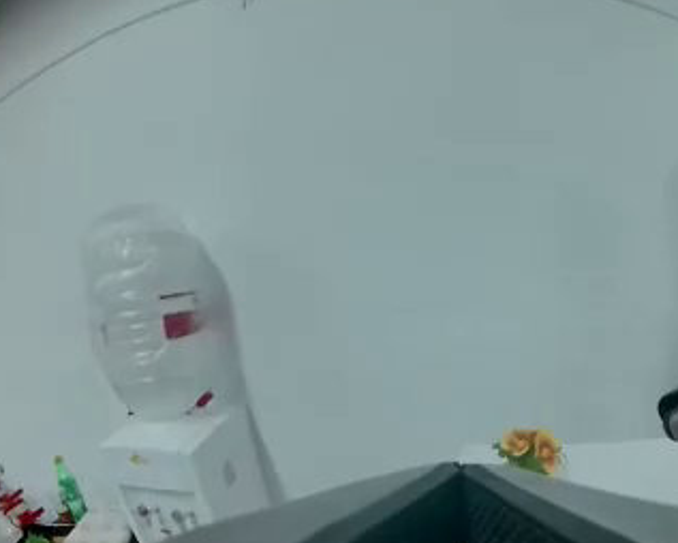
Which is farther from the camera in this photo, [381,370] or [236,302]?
[236,302]

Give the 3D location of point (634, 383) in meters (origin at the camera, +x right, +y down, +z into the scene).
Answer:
(0.894, 0.351, 0.678)

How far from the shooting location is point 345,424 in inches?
34.46

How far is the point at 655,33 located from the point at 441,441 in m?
1.607

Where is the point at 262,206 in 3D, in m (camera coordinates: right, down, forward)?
(-0.211, -0.176, 0.915)

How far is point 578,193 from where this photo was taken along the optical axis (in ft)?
2.388

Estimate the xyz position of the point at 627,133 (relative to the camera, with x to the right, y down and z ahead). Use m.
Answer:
(0.831, -0.464, 0.686)

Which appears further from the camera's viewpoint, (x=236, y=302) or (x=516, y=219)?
(x=236, y=302)

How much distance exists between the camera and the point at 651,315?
668 mm

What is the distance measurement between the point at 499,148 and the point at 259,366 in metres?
0.900

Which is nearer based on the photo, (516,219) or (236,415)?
(516,219)

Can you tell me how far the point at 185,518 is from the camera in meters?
0.672

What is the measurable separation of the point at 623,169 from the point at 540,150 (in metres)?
0.286

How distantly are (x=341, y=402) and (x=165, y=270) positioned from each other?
556 millimetres

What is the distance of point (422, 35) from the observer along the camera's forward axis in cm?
82.0

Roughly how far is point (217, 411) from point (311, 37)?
3.498 ft

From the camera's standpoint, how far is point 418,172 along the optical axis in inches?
32.54

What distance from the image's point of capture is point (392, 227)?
843mm

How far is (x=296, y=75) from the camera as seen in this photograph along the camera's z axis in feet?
2.934

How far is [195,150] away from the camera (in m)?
0.956

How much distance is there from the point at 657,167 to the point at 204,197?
54.11 inches
